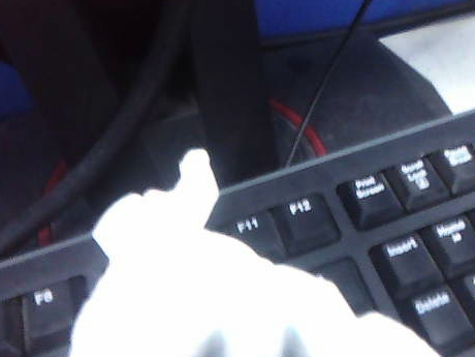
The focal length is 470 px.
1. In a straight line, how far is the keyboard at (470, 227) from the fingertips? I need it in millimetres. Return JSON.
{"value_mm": 84}
